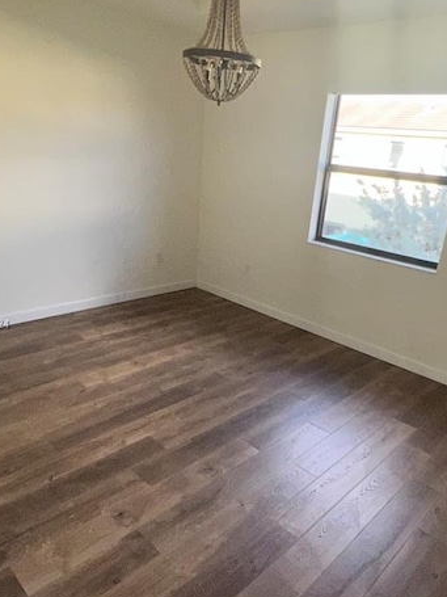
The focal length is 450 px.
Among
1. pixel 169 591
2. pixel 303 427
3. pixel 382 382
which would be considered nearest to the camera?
pixel 169 591

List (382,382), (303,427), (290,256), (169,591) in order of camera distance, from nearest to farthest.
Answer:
(169,591), (303,427), (382,382), (290,256)

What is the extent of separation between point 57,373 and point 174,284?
6.89 feet

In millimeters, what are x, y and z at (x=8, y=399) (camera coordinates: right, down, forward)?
(-1349, 656, 2939)

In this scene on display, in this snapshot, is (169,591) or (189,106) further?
(189,106)

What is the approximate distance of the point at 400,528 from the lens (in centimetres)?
202

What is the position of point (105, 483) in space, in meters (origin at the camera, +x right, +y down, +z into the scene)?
(-0.58, 0.93, 2.25)

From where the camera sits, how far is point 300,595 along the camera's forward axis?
1691mm

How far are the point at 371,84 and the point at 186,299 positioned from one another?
2.68 m

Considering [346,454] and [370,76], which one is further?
[370,76]

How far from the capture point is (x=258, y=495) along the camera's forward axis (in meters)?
2.20

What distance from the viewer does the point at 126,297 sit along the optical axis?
15.7ft

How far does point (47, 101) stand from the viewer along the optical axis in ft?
12.5

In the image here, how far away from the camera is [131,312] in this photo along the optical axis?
14.7ft

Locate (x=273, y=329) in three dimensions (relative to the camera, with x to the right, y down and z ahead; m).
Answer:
(0.49, 0.32, 4.25)

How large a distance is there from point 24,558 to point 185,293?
3.51m

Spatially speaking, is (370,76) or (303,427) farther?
(370,76)

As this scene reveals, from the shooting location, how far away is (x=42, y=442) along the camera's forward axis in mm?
2535

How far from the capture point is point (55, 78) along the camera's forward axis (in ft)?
12.5

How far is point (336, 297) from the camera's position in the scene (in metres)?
4.01

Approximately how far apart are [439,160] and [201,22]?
2.43 meters

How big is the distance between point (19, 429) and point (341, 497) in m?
1.84

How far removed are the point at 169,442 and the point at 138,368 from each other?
950mm
